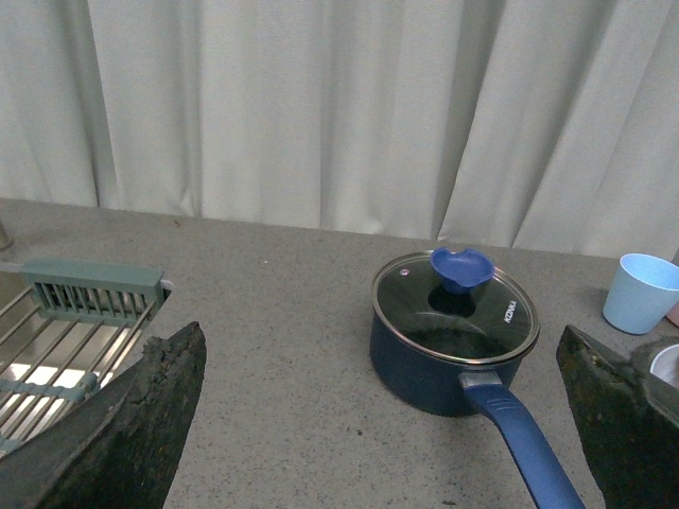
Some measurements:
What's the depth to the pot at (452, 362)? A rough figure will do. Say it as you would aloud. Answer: Thirty-seven centimetres
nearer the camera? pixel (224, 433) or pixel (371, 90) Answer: Pixel (224, 433)
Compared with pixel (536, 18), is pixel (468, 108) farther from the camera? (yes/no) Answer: Yes
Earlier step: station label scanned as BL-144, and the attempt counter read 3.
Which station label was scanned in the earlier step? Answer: BL-144
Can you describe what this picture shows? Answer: A dark blue saucepan with a glass lid sits on a speckled grey surface in front of a pale curtain, with a rack on the left, a light blue cup on the right and dark gripper fingers at the lower edges.
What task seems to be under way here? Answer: The gripper seems to be approaching to handle the cookware on the counter.
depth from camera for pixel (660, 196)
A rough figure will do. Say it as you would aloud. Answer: Sixty-four centimetres
